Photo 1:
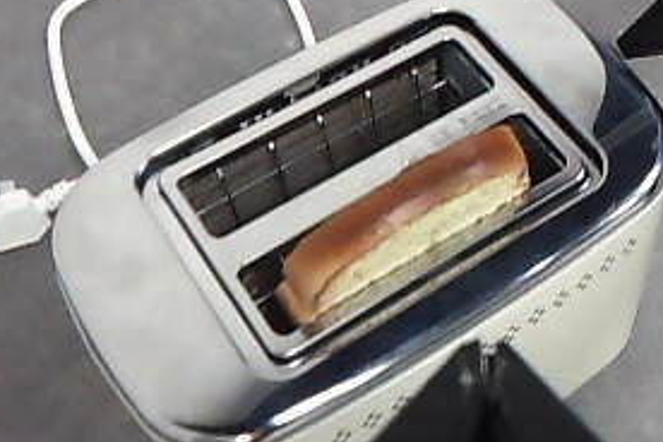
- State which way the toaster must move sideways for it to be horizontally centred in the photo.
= right
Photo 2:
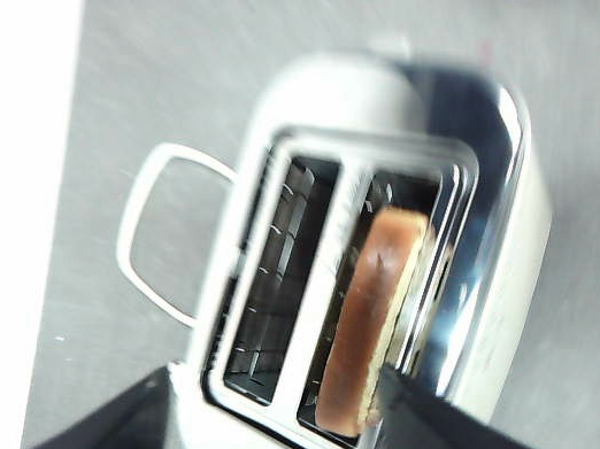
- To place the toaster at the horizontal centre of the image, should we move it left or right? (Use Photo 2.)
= left
